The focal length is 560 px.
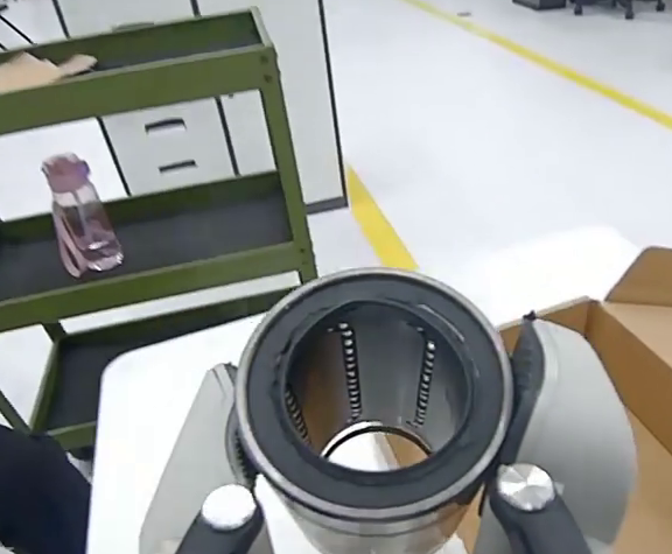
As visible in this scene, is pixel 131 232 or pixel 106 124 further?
pixel 106 124

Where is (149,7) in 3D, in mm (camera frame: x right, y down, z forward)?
(-540, -769, 1769)

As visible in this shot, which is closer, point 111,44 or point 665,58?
point 111,44

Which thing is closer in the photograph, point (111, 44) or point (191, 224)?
point (111, 44)

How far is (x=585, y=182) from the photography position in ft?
6.42

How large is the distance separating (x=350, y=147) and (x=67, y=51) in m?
1.50

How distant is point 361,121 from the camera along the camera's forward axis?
2.73 metres

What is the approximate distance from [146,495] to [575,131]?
7.550ft

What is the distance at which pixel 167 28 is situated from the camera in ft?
3.69

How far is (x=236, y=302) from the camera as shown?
54.98 inches

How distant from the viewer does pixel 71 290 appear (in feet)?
3.34

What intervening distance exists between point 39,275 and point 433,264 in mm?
1034

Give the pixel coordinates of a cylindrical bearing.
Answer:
(376,427)

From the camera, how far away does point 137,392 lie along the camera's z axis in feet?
1.86

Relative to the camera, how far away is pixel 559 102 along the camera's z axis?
2568 mm

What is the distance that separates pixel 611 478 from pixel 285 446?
0.194 ft

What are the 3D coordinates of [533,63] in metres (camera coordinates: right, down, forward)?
(1.031, -1.143, 3.057)

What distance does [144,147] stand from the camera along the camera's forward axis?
198.2 cm
